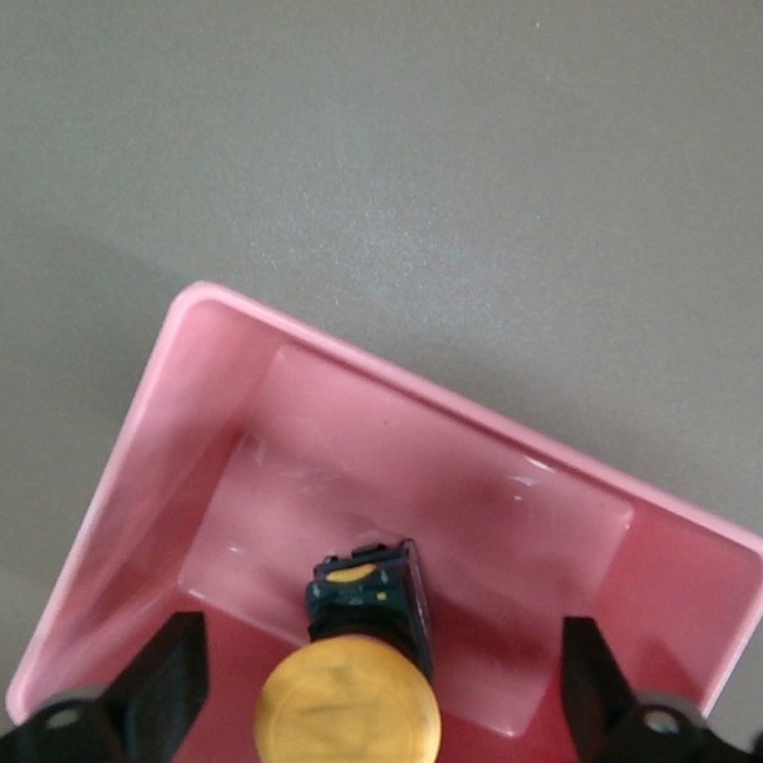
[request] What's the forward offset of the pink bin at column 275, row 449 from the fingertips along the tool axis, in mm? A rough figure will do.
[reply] 47
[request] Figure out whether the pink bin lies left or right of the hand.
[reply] left
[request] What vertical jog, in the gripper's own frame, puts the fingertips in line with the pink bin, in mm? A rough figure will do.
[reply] up by 39
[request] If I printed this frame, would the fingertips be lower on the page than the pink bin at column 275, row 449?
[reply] yes
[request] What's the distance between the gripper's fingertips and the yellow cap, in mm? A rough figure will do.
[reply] 35
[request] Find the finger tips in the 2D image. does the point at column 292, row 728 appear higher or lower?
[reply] lower
